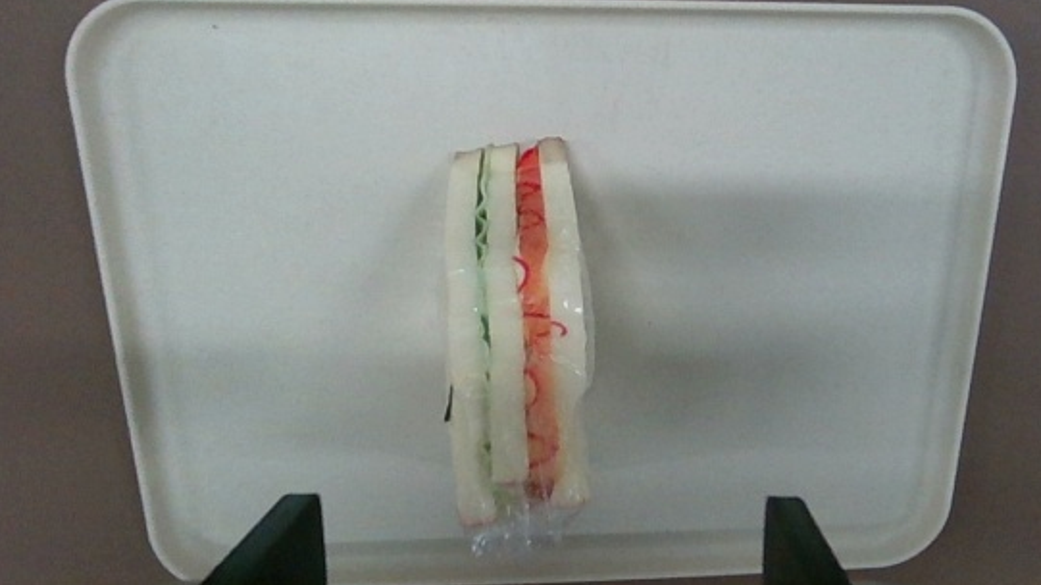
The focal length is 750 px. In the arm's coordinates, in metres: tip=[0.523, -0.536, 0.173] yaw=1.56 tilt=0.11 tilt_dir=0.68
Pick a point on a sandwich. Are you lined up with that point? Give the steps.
Sandwich: at (522, 343)
Where the gripper would land: (548, 346)
Error right in the image ≈ -0.009 m
Error up in the image ≈ 0.001 m
Image right, in the arm's axes = (cos(yaw), sin(yaw)) = (cos(1.56), sin(1.56)) = (0.011, 1.000)
Image up, in the arm's axes = (-sin(yaw), cos(yaw)) = (-1.000, 0.011)
Move = error right × image right + error up × image up = -0.009 × (0.011, 1.000) + 0.001 × (-1.000, 0.011) = (-0.001, -0.009) m
New position = tip + move = (0.523, -0.536) + (-0.001, -0.009) = (0.522, -0.545) m
Distance to move = √((-0.001)² + (-0.009)²) = 0.009 m
Lined up (within 0.02 m)? 0.009 < 0.02, so yes
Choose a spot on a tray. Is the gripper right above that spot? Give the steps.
Tray: at (793, 276)
Where the gripper would land: (548, 346)
Error right in the image ≈ 0.110 m
Error up in the image ≈ 0.003 m
Image right, in the arm's axes = (cos(yaw), sin(yaw)) = (cos(1.56), sin(1.56)) = (0.011, 1.000)
Image up, in the arm's axes = (-sin(yaw), cos(yaw)) = (-1.000, 0.011)
Move = error right × image right + error up × image up = 0.110 × (0.011, 1.000) + 0.003 × (-1.000, 0.011) = (-0.002, 0.110) m
New position = tip + move = (0.523, -0.536) + (-0.002, 0.110) = (0.521, -0.426) m
Distance to move = √((-0.002)² + 0.110²) = 0.110 m
Lined up (within 0.02 m)? 0.110 ≥ 0.02, so no
